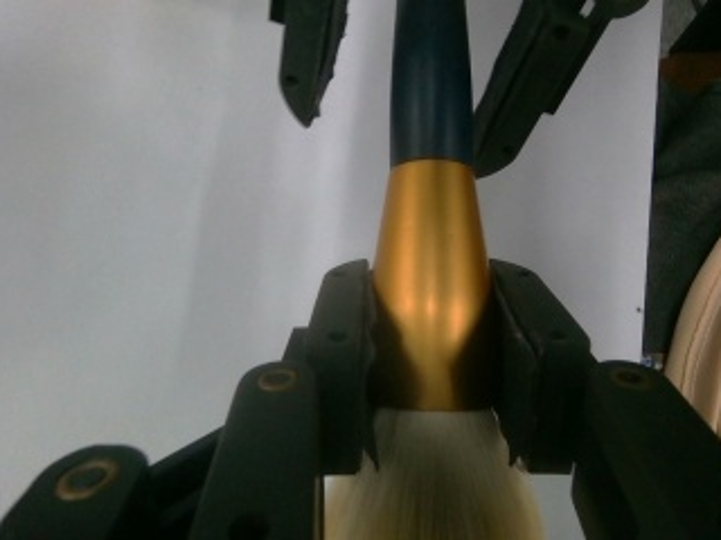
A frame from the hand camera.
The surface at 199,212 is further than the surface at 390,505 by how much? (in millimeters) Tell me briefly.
101 mm more distance.

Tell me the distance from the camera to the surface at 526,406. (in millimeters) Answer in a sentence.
The camera is 69 mm from the surface at 526,406.

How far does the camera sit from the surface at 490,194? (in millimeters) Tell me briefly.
187 mm.

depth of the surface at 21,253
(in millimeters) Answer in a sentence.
The camera is 159 mm from the surface at 21,253.

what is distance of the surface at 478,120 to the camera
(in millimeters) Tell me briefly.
Looks like 105 mm.

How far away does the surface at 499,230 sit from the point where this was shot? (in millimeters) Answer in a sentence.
It's roughly 185 mm from the lens.

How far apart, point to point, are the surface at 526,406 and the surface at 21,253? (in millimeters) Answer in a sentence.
I get 161 mm.

